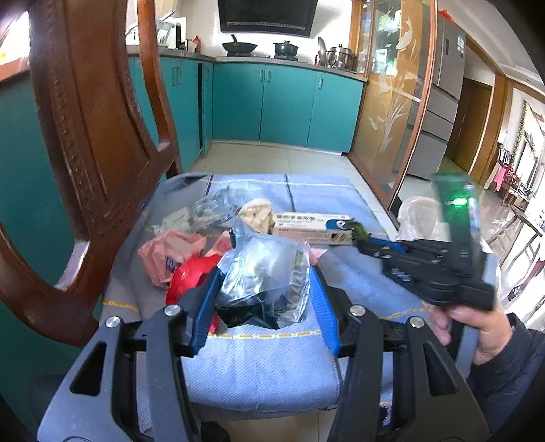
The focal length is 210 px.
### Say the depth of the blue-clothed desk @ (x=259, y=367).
16.8 cm

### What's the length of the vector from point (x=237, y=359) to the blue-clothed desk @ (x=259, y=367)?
2.3 cm

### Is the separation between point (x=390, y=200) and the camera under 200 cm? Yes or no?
Yes

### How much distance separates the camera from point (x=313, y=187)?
43.0 cm

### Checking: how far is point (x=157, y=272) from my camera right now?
21.2 cm

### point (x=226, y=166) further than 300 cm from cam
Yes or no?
No

